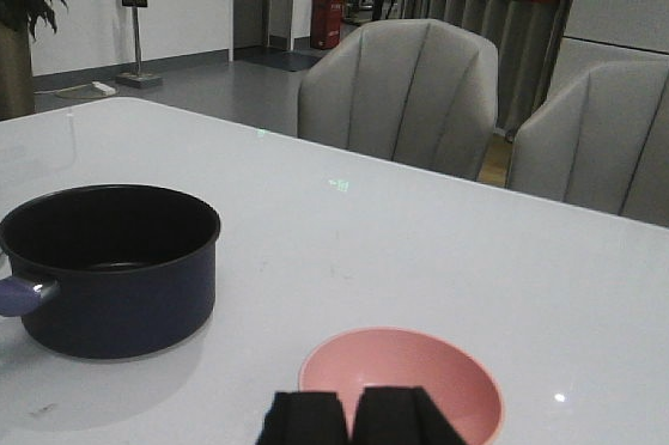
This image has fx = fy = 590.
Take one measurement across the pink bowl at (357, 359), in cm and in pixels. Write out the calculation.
Real span ≈ 13.5 cm
Edges: (303, 365), (502, 402)
Apparent span = √((502 − 303)² + (402 − 365)²) = 202 px
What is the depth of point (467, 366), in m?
0.43
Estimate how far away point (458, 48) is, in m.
1.35
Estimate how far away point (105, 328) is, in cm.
45.2
